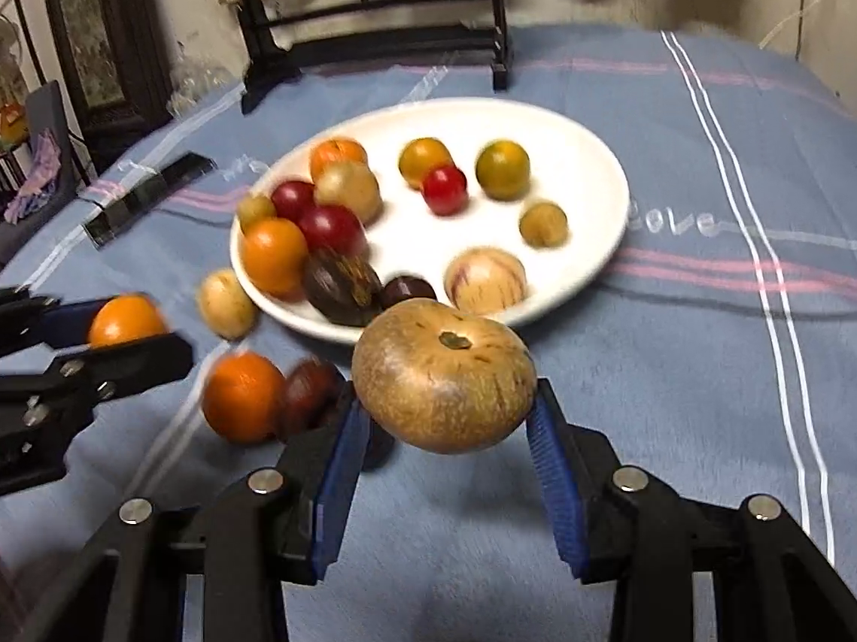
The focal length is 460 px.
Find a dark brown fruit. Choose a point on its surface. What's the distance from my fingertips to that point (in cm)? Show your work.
Where the fingertips would meet: at (454, 402), depth ~ 12.9 cm
Dark brown fruit: at (341, 289), depth ~ 22.0 cm
Forward = object depth - fingertip depth = 22.0 - 12.9 = 9.1 cm
Right of the fingertips ~ -5.4 cm
Down from the fingertips ~ -3.0 cm
Distance = sqrt(forward**2 + right**2 + down**2) = sqrt(9.1**2 + (-5.4)**2 + (-3.0)**2) = 11.0 cm
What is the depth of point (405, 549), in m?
0.16
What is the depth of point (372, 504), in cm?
17.3
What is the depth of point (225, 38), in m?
1.29
